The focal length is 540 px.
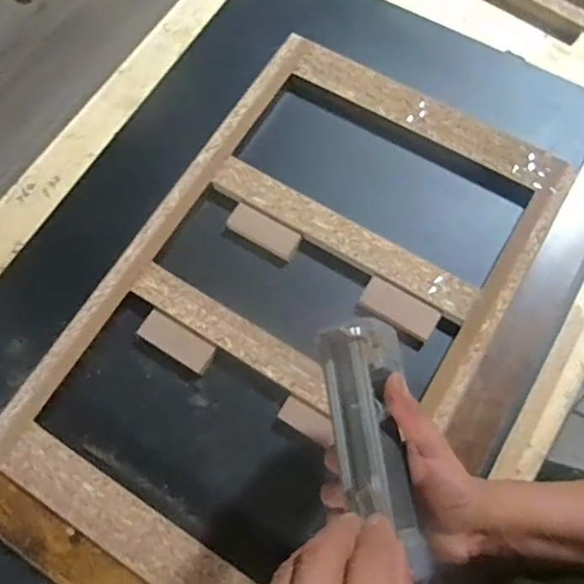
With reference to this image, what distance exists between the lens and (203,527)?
0.518m

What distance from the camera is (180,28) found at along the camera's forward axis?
70.9 centimetres

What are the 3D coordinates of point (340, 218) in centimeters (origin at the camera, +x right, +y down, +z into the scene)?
(5.3, -7.9, 57.6)

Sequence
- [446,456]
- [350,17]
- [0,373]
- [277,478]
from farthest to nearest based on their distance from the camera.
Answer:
[350,17] → [0,373] → [277,478] → [446,456]

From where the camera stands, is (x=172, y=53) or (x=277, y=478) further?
(x=172, y=53)

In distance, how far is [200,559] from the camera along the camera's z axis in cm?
49.2

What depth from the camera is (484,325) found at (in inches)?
20.67

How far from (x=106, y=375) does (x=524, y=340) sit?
424 mm

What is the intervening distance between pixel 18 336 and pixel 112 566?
0.259 metres

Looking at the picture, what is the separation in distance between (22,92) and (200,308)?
0.405 meters

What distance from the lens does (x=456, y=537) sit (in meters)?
0.354

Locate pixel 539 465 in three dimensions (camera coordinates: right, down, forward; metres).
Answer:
(0.244, 0.170, 0.520)

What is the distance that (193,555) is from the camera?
0.493 meters

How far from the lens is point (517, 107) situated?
0.609 metres

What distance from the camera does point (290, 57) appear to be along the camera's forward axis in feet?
2.108

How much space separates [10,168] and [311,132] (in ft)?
1.234

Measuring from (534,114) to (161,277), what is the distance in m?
0.458

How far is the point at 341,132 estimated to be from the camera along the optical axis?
642 mm

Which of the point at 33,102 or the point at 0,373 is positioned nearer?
the point at 0,373

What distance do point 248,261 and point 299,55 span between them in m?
0.261

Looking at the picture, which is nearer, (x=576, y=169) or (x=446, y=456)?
(x=446, y=456)

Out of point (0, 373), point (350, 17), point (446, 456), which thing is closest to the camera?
point (446, 456)

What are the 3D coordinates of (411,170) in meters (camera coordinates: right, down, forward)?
(0.142, -0.143, 0.625)
